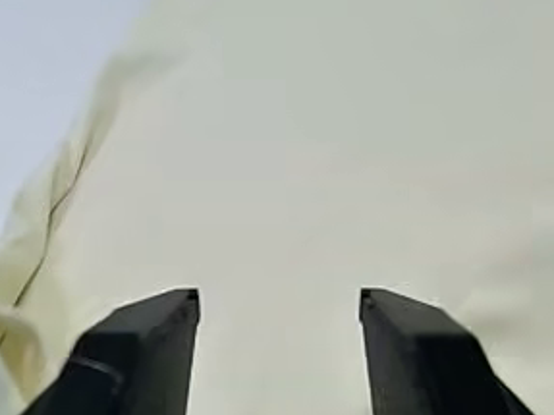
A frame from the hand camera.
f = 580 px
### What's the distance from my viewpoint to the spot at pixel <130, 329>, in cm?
7.5

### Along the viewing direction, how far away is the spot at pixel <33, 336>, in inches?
9.2

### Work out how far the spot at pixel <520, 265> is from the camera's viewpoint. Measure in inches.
6.3

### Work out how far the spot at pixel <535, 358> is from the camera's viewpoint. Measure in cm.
14.2

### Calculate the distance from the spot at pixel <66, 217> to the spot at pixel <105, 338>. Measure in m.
0.220

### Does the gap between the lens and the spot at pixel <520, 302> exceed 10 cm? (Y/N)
Y

